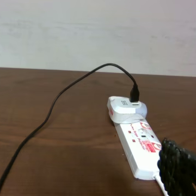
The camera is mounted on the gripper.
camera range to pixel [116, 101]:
0.36 m
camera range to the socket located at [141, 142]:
0.32 m
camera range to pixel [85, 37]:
0.57 m
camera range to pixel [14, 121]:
0.35 m
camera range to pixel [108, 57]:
0.61 m
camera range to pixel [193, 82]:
0.65 m
